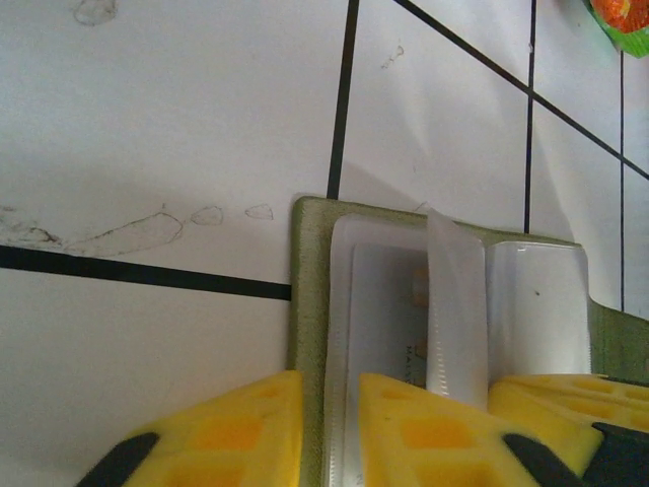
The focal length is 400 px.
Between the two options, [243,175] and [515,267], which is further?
[515,267]

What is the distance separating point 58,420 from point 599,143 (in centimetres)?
25.8

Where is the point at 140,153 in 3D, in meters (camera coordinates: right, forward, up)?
(-0.038, 0.083, 0.019)

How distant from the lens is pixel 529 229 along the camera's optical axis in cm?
16.8

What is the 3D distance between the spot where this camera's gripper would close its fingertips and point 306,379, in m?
0.007

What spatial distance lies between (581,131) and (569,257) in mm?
79

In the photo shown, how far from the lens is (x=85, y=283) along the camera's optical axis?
76 mm

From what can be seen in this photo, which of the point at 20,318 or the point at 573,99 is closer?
the point at 20,318

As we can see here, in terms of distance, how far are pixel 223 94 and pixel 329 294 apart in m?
0.06

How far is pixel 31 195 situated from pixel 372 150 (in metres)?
0.09

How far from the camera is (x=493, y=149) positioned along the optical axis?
15.6 centimetres

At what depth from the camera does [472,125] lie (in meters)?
0.15

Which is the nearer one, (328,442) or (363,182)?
(328,442)

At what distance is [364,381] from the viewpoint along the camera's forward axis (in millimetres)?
84

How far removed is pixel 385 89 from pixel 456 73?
0.04 m

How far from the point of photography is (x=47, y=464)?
71 millimetres

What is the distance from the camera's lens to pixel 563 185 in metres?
0.19

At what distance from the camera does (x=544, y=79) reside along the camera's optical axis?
0.601ft

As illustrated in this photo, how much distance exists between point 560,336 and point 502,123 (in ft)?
0.29

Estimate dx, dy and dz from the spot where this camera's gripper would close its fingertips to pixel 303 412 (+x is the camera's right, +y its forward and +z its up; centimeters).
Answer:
(-0.6, 0.3, -0.6)

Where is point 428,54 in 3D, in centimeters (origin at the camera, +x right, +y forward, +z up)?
(3.7, 13.8, 6.6)

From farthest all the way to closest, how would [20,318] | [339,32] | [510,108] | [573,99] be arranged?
1. [573,99]
2. [510,108]
3. [339,32]
4. [20,318]

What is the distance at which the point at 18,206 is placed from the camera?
7.1 centimetres

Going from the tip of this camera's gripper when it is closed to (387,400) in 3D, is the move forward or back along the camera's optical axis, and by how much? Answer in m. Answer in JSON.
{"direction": "back", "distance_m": 0.018}

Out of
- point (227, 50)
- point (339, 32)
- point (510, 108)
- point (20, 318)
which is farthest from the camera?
point (510, 108)

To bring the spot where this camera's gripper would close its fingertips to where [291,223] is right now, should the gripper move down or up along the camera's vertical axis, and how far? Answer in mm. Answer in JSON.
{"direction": "up", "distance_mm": 40}

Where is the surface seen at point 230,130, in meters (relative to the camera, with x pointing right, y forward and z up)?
(-0.022, 0.095, 0.027)
